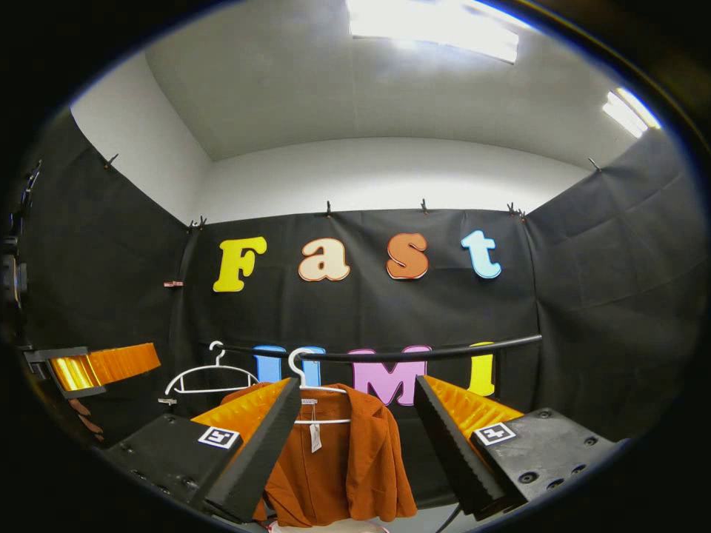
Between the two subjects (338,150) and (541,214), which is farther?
(338,150)

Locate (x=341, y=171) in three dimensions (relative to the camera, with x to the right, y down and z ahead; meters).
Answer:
(-0.112, -0.892, 1.810)

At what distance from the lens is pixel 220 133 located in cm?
166.6

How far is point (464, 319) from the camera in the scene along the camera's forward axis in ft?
2.917

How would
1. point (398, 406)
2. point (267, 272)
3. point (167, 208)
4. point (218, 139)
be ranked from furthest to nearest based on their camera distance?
point (218, 139) > point (167, 208) > point (267, 272) > point (398, 406)

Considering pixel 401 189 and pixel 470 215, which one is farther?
pixel 401 189

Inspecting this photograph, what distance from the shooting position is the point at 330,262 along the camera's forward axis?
3.355ft

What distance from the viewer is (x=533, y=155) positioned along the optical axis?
6.784 ft

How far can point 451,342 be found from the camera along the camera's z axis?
33.47 inches

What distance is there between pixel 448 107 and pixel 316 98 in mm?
1218

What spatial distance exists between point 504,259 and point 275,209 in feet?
5.082

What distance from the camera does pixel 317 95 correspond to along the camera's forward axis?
149.1cm

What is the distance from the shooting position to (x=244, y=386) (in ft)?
2.563

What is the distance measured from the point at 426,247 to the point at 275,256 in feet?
2.261

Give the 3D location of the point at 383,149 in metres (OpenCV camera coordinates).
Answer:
(0.260, -1.246, 1.953)

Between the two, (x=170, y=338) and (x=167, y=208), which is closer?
(x=170, y=338)

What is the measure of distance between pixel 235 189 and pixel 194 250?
97.7cm

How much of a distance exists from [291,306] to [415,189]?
137.7 cm

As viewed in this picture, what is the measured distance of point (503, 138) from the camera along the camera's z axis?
1911 millimetres

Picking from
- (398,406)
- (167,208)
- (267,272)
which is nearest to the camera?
(398,406)

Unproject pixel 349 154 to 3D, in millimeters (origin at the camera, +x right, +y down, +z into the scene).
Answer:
(-49, -1149, 1917)

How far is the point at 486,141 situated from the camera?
78.69 inches

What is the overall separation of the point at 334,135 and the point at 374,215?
1.472 meters
